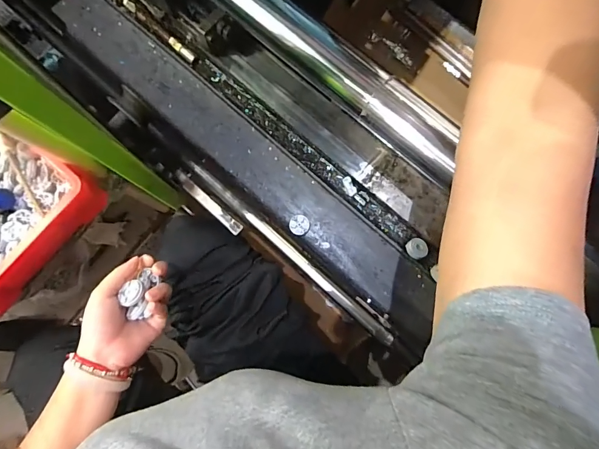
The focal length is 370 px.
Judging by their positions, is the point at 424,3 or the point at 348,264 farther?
the point at 424,3

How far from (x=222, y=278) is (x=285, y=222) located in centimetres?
12.8

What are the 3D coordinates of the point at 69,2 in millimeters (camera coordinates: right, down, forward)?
(-391, -377, 628)

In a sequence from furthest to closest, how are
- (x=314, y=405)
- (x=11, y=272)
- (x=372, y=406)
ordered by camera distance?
(x=11, y=272)
(x=314, y=405)
(x=372, y=406)

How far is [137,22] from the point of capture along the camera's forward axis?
0.614 meters

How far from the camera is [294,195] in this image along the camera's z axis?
1.833ft

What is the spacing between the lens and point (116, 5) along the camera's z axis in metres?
0.621

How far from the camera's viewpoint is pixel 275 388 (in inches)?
10.99

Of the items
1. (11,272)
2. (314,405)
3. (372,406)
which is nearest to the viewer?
(372,406)

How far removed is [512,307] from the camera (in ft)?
0.619

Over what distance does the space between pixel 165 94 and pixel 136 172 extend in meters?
0.237

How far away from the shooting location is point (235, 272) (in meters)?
0.502

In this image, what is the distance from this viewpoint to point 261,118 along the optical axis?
0.580 meters

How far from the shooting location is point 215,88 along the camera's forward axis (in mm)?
592

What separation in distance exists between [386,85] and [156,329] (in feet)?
1.250

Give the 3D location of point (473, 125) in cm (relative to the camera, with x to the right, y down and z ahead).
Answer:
(12.8, -7.2, 27.2)

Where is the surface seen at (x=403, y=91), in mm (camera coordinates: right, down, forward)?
(117, -150, 419)

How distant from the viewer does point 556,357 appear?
172mm

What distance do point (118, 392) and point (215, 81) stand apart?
459mm

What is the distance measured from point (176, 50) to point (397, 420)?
60.4cm

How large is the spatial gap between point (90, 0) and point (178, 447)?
27.72 inches

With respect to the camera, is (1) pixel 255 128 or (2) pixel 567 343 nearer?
(2) pixel 567 343

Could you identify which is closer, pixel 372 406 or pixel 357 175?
pixel 372 406
